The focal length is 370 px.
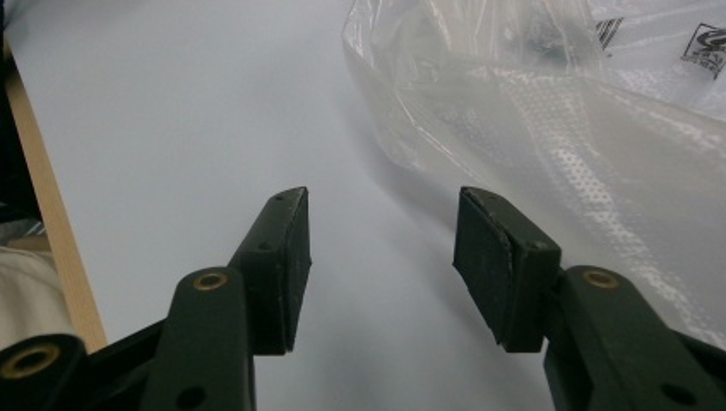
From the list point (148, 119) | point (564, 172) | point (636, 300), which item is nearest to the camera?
point (636, 300)

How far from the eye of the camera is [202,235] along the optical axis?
0.178 m

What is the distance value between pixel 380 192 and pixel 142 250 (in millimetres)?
126

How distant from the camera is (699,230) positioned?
7.5 cm

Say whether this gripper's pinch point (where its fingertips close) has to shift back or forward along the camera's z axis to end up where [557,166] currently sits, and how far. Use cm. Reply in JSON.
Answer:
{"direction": "back", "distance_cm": 2.3}

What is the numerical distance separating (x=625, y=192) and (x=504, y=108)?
0.114ft

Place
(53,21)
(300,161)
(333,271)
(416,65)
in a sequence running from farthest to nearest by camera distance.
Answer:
1. (53,21)
2. (300,161)
3. (333,271)
4. (416,65)

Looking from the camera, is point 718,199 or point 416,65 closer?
point 718,199

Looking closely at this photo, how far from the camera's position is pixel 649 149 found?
0.259 ft

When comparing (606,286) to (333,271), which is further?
(333,271)

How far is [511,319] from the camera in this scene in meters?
0.076

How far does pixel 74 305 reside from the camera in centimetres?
20.1

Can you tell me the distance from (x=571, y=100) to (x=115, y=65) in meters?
0.289

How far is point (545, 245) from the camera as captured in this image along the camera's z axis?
71 millimetres

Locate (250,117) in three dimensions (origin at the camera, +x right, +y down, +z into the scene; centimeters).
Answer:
(-5.9, -4.6, 19.6)

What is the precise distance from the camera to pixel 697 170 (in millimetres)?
74

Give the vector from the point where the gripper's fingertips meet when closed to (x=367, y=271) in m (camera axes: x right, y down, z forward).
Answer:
(-0.007, 0.019, 0.032)

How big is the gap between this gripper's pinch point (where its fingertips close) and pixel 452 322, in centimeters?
4.4

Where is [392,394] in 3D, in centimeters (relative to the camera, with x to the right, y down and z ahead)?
(1.0, 6.4, 12.6)

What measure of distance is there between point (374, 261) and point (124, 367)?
9.4cm

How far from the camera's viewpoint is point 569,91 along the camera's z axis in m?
0.089

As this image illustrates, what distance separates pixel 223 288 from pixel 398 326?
0.081 meters

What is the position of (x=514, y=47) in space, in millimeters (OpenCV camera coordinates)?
(57, -60, 140)

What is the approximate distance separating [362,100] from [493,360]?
0.122 meters

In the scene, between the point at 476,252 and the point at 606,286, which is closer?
the point at 606,286

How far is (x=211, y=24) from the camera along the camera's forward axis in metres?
0.239

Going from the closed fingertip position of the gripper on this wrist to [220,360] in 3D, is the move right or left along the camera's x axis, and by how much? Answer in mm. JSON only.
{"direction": "left", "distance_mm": 29}
